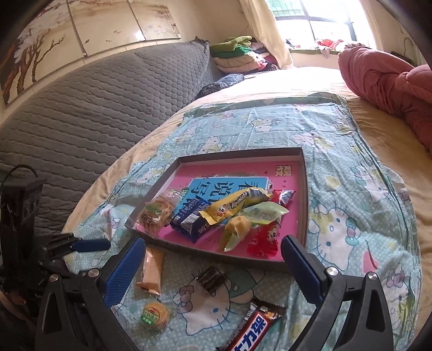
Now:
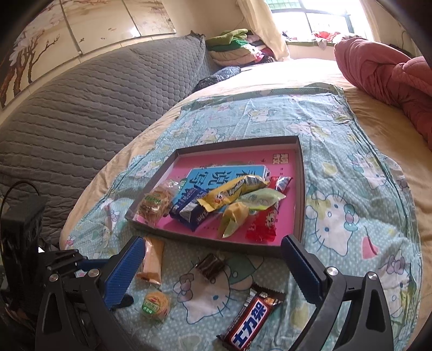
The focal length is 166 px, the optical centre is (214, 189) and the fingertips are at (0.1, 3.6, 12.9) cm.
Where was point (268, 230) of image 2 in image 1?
[270, 244]
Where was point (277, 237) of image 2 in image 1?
[279, 251]
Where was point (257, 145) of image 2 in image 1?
[261, 156]
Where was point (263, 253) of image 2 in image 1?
[264, 267]
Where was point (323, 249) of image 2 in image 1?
[325, 263]
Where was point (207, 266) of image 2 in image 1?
[208, 279]
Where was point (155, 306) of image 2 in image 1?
[155, 317]
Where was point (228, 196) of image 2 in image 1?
[231, 209]
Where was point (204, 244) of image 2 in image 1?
[205, 257]
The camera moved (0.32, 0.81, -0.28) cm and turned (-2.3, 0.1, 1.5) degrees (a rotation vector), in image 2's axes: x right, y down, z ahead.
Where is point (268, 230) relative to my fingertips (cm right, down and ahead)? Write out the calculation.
Match in image 1: (270, 244)
Lens distortion: small
With the camera's turn undone = (270, 244) rotated by (2.3, -0.1, -1.5) degrees = (270, 235)
Parallax in y = 235 − 230 = 5 px, too small to triangulate
Estimated depth ≈ 18.5 cm
Right of the camera ≈ 6.4 cm
Down from the camera ≈ 4.8 cm
Offset = (right, down, depth) − fingertips = (6.4, 4.8, 18.5) − (0.1, 3.6, 12.9) = (6.3, 1.2, 5.6) cm
Between the fingers? no
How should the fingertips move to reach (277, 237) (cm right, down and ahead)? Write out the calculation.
Match in image 1: (279, 251)
Lens distortion: too large to triangulate
Estimated depth ≈ 18.7 cm
Right of the camera ≈ 7.8 cm
Down from the camera ≈ 5.9 cm
Offset = (right, down, depth) − fingertips = (7.8, 5.9, 18.7) − (0.1, 3.6, 12.9) = (7.7, 2.3, 5.8) cm
Between the fingers? no
